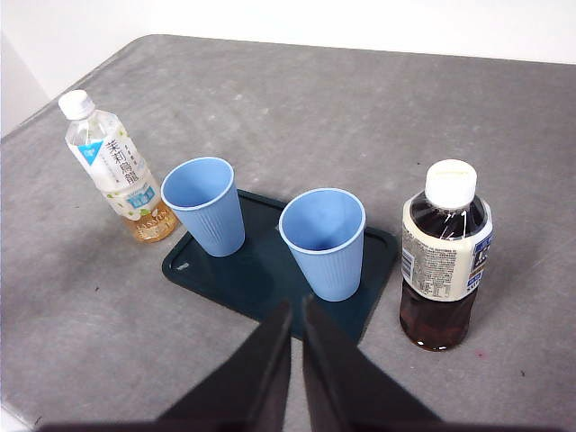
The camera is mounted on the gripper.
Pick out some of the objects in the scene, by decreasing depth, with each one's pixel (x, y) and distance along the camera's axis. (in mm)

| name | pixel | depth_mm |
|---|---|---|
| blue plastic cup | [202, 193] | 497 |
| black tray | [250, 282] | 480 |
| blue plastic cup | [322, 229] | 442 |
| dark bottle with white cap | [98, 139] | 426 |
| dark bottle with white cap | [447, 234] | 274 |

